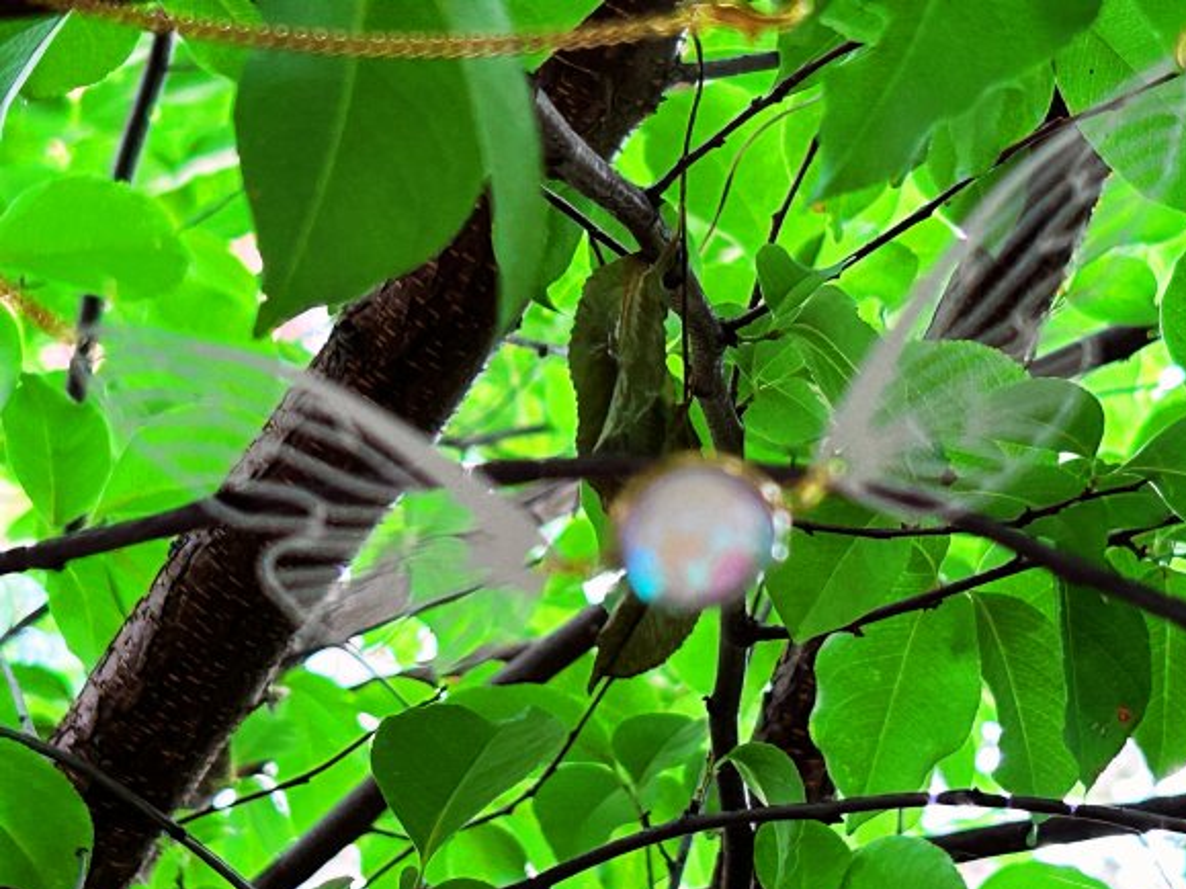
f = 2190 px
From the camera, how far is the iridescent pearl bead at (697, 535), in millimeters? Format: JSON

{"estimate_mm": 142}

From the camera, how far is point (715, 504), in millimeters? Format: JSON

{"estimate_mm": 139}

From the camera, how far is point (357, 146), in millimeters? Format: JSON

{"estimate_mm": 125}

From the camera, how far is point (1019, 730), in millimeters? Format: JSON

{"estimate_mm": 191}

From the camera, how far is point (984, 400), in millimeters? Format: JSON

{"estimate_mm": 166}

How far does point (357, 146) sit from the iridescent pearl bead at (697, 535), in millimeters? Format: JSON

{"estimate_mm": 34}

